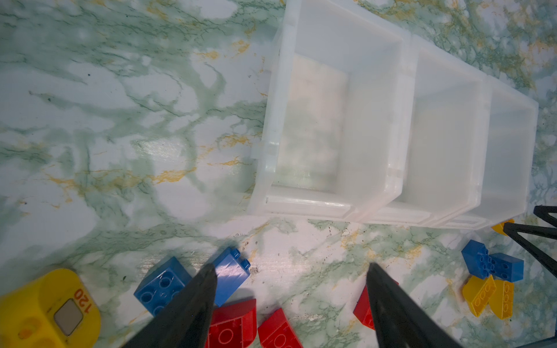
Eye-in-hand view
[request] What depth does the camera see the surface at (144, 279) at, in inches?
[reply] ~7.0 in
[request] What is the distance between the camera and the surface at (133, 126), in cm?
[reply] ~17.5 cm
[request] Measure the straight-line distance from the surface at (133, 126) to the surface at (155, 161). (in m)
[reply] ~0.033 m
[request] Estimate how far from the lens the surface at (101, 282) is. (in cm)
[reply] ~17.0 cm
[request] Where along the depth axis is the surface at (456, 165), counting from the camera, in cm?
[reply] ~22.1 cm
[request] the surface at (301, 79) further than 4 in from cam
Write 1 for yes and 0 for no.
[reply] 1
